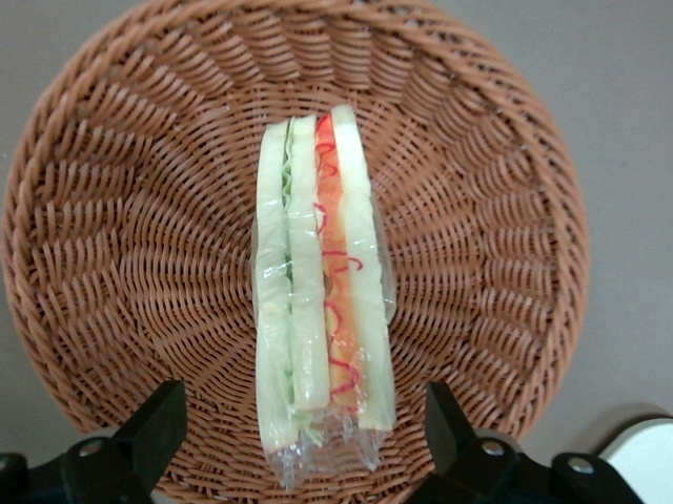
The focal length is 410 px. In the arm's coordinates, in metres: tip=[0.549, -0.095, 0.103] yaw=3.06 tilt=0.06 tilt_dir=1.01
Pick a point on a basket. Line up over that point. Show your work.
Basket: pixel (129, 207)
Where the gripper would land: (309, 387)
Error right in the picture ≈ -0.113 m
Error up in the picture ≈ 0.065 m
Picture right, in the arm's axes = (cos(yaw), sin(yaw)) = (cos(3.06), sin(3.06)) = (-0.997, 0.082)
Picture up, in the arm's axes = (-sin(yaw), cos(yaw)) = (-0.082, -0.997)
Move = error right · picture right + error up · picture up = -0.113 · (-0.997, 0.082) + 0.065 · (-0.082, -0.997) = (0.107, -0.074) m
New position = tip + move = (0.549, -0.095) + (0.107, -0.074) = (0.656, -0.169) m
Length of the move = √(0.107² + (-0.074)²) = 0.130 m
Lined up before the move (within 0.02 m)? 0.130 ≥ 0.02, so no
